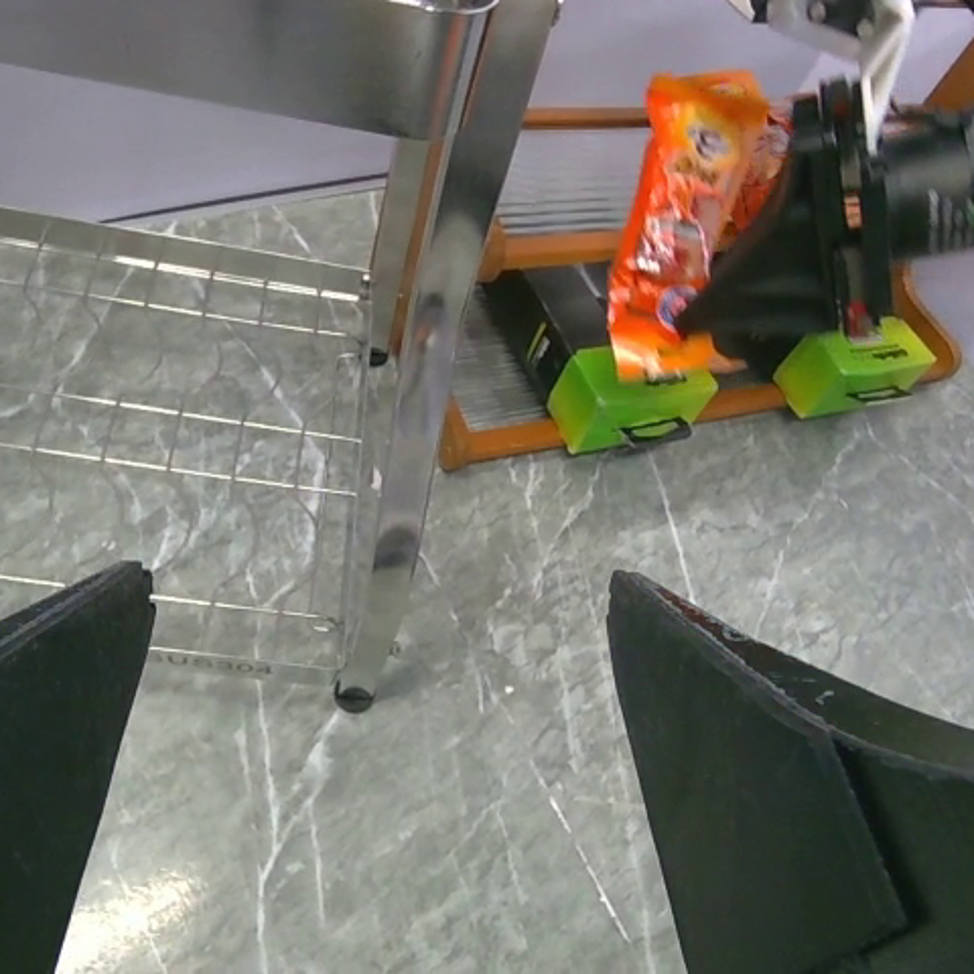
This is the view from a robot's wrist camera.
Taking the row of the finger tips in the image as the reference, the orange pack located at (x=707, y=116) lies above it.
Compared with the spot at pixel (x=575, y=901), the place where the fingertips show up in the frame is higher.
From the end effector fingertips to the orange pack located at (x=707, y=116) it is 16 in.
